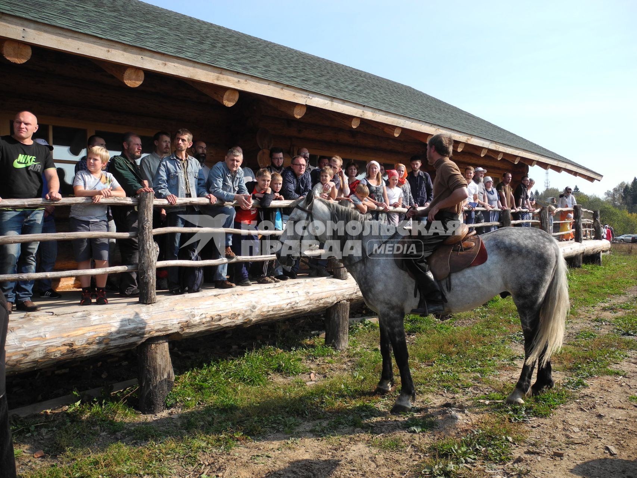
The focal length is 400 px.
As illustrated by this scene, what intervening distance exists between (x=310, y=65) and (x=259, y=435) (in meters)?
9.32

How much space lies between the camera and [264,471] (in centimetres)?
344

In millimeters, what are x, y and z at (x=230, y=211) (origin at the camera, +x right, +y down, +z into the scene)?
(-1188, -375, 5457)

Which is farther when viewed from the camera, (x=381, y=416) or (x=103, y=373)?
(x=103, y=373)

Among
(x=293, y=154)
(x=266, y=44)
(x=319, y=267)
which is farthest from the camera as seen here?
(x=266, y=44)

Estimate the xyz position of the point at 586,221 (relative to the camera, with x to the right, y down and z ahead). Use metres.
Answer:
(9.60, -0.64, 14.51)

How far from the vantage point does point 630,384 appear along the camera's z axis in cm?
474

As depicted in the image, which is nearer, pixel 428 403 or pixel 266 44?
pixel 428 403

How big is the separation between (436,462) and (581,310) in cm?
641

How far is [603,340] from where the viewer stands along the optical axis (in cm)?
629

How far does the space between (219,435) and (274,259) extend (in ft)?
8.66

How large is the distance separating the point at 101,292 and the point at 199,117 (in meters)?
4.37

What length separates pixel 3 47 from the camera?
414cm

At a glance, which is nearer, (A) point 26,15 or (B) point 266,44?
(A) point 26,15

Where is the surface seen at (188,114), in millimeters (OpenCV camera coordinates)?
(-2459, -2343, 7637)

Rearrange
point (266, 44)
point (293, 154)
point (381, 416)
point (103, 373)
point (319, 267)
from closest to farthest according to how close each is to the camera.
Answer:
point (381, 416)
point (103, 373)
point (319, 267)
point (293, 154)
point (266, 44)

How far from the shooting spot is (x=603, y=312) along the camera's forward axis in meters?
7.97

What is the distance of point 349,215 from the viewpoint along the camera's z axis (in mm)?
4531

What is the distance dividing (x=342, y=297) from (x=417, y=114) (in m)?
5.91

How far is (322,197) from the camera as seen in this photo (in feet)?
19.8

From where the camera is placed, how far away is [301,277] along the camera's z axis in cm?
666

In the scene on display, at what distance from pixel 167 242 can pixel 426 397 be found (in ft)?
12.1

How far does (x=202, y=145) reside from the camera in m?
6.41
